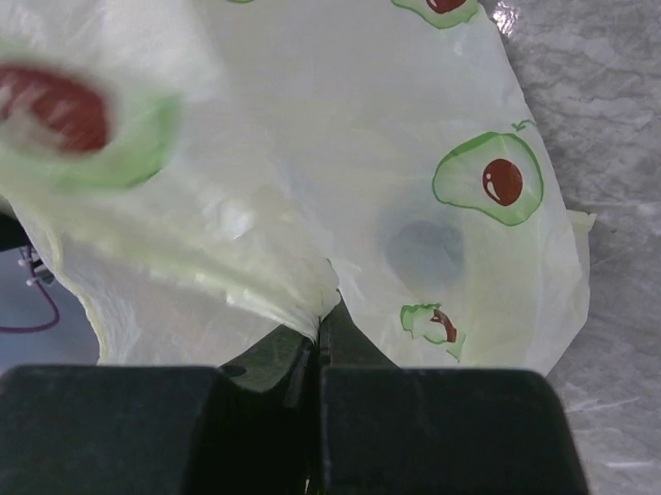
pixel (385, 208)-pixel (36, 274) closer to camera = pixel (385, 208)
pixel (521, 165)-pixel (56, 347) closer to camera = pixel (521, 165)
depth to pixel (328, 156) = 24.8 cm
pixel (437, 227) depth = 25.0 cm
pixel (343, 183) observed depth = 24.8 cm
